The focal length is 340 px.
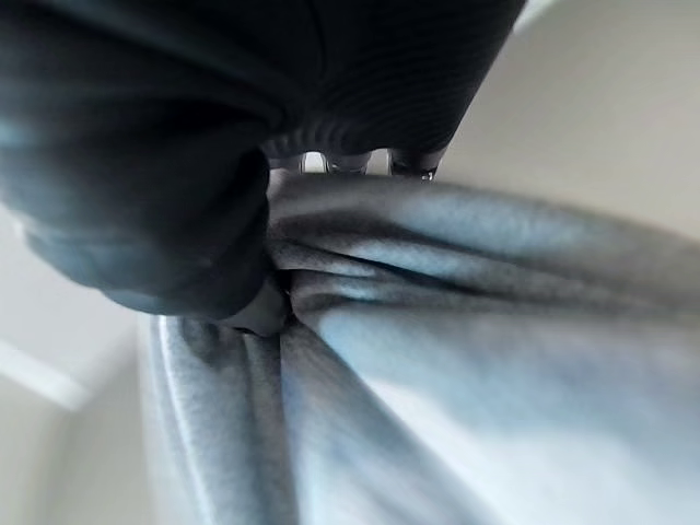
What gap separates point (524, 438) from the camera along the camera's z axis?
0.106m

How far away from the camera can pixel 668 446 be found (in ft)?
0.307

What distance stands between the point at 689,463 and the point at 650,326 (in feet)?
0.138

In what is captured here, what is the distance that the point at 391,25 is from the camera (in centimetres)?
5.0

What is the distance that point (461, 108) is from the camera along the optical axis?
7.8cm

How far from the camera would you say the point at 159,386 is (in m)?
0.089

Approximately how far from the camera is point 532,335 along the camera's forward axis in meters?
0.121

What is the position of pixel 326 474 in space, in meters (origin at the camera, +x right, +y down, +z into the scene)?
(-0.002, 0.053, 0.095)

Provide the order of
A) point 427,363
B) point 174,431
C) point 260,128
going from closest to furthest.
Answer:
point 260,128 → point 174,431 → point 427,363

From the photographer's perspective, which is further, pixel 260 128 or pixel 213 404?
pixel 213 404

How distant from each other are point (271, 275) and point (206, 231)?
0.034 meters

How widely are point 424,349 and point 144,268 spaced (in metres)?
0.089

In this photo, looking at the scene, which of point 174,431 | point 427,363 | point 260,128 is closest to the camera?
point 260,128

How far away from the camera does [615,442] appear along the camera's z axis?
10.3 cm

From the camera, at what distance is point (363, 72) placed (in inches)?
2.43

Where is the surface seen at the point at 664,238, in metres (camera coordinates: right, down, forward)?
(0.104, -0.013, 0.109)

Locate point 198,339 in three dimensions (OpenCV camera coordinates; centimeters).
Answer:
(-3.7, 1.7, 9.6)

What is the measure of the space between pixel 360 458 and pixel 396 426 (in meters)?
0.018

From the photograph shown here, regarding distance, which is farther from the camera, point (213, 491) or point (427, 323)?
point (427, 323)

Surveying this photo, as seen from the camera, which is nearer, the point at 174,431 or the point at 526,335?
the point at 174,431

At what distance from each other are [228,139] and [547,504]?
0.432 ft

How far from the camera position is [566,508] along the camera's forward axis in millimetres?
103

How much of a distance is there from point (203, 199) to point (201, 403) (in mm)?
55
